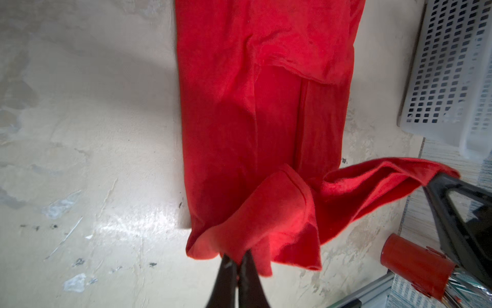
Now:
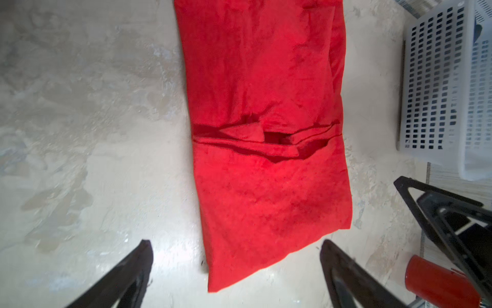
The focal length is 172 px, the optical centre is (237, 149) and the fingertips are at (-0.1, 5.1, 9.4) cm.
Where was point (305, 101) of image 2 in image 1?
[317, 37]
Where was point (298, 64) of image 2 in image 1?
out of view
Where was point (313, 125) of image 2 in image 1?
[321, 71]
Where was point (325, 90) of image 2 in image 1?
[341, 31]
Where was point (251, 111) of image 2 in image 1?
[254, 29]
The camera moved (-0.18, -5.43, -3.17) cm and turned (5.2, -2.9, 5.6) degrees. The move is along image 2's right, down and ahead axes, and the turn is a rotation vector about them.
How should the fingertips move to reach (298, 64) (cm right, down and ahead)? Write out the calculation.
Same point in image 1: out of view, so can't triangulate
Depth ~ 25.2 cm
Right of the camera ~ 9.0 cm
Down from the camera ~ -11.7 cm
From the fingertips = (right, down, depth) - fingertips = (9.0, -11.7, 25.2) - (-0.1, 5.1, 9.4) = (9.1, -16.8, 15.8) cm
Between the fingers? no
